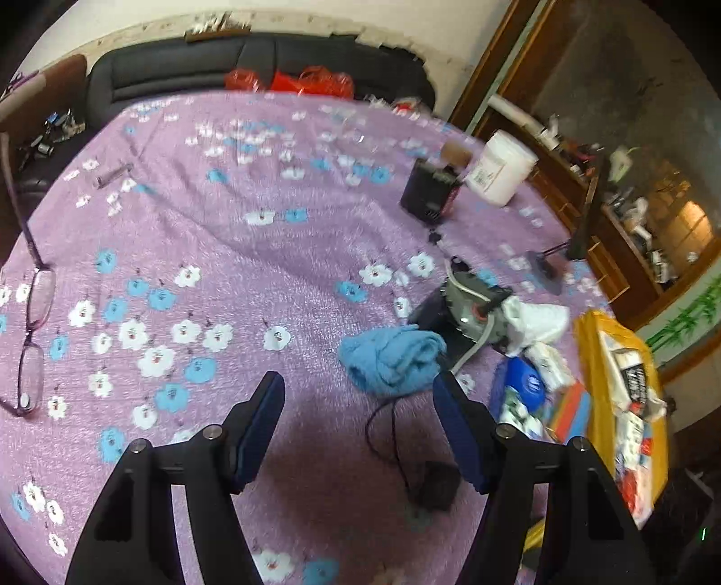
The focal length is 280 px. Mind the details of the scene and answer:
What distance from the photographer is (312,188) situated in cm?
27.2

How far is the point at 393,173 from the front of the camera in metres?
0.336

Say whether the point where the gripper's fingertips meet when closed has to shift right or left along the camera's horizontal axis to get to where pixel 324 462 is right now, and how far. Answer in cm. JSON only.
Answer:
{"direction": "left", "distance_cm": 2.0}

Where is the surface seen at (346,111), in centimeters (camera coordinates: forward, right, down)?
(43.5, -2.4, -36.2)

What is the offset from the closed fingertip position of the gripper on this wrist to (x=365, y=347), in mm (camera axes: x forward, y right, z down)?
(22, 4, -10)

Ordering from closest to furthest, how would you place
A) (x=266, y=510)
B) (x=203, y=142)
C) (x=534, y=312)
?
1. (x=266, y=510)
2. (x=534, y=312)
3. (x=203, y=142)

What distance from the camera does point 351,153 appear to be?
0.339 meters

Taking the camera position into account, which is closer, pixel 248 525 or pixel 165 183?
pixel 248 525

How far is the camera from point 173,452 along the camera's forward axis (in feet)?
0.206

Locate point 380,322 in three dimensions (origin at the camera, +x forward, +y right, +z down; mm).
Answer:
(207, 16, 15)

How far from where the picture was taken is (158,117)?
289 mm

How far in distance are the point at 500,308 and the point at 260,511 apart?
0.208m

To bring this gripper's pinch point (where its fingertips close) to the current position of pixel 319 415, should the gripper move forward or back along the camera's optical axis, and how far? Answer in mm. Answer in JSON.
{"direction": "forward", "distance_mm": 28}

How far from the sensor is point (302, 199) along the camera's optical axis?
258 millimetres

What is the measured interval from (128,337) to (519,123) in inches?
58.62

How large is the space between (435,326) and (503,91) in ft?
5.024

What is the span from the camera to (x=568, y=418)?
0.193 m

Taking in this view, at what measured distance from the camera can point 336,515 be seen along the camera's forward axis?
0.126 metres

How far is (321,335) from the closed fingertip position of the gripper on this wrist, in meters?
0.064

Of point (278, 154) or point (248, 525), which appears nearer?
point (248, 525)

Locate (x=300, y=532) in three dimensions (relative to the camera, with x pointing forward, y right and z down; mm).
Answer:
(114, -33, 130)

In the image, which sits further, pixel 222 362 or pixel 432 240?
pixel 432 240

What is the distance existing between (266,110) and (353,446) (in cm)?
48.6

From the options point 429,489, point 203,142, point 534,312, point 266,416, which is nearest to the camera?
point 266,416

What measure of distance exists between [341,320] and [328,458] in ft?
0.313

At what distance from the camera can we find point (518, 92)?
0.957m

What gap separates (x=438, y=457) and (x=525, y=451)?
0.120m
